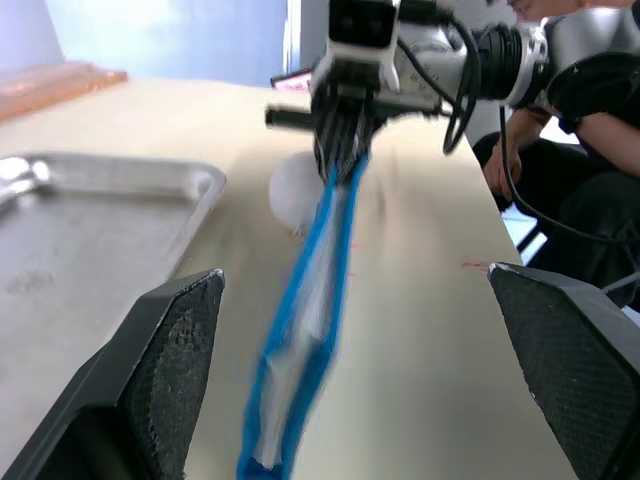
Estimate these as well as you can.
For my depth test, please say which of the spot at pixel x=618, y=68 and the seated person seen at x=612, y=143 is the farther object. seated person seen at x=612, y=143
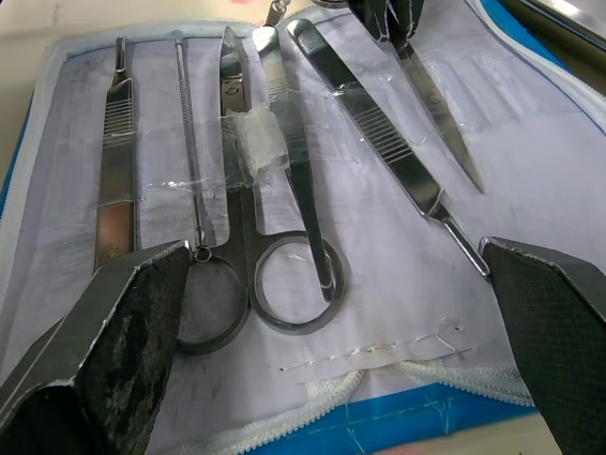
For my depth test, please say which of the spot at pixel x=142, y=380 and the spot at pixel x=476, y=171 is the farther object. spot at pixel x=476, y=171
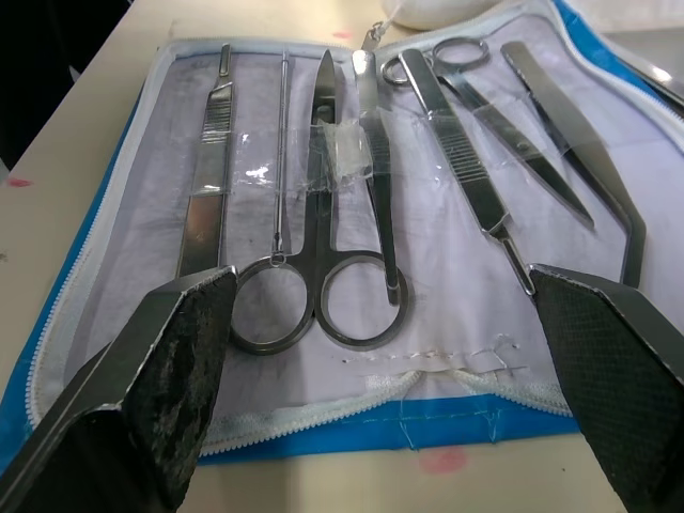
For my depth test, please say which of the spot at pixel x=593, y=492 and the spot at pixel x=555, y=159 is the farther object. spot at pixel x=555, y=159
